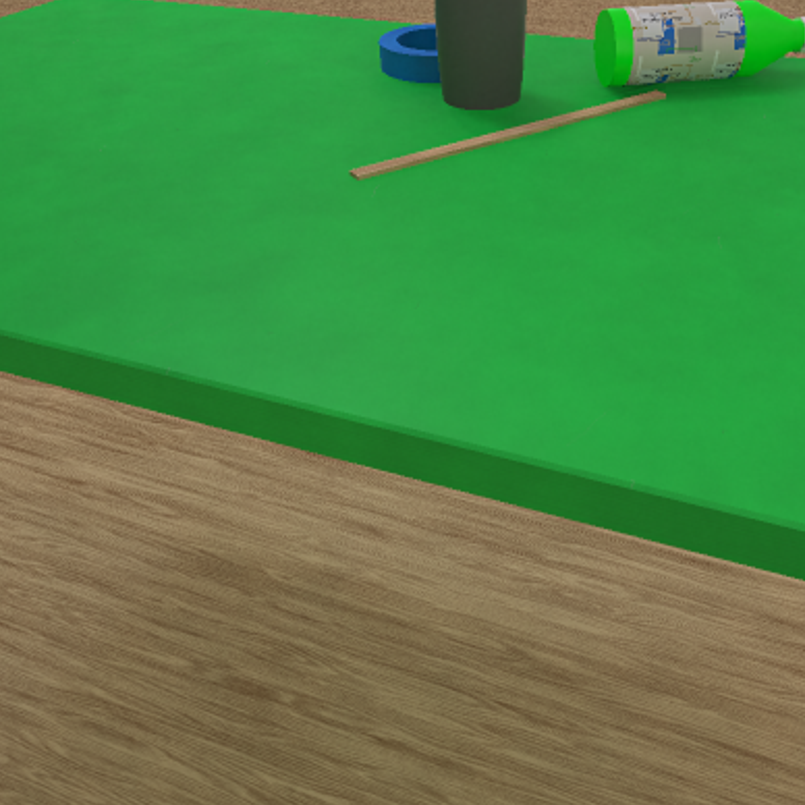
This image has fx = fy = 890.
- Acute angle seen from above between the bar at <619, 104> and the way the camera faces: 63 degrees
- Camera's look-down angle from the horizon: 37 degrees
